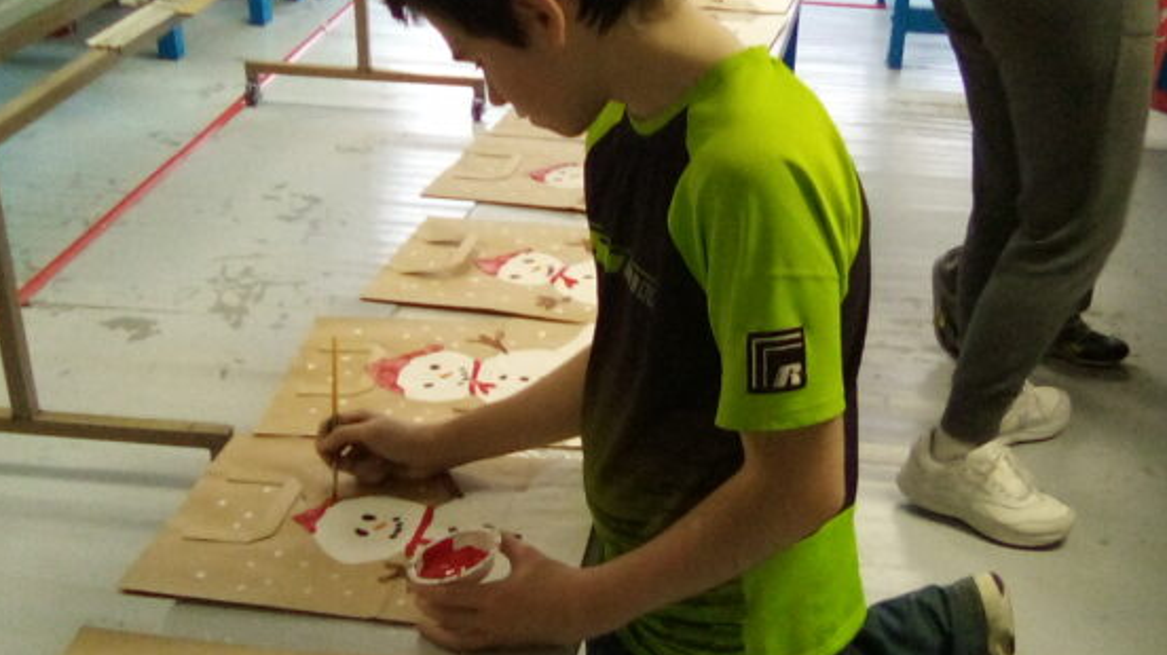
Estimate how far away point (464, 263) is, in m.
1.612
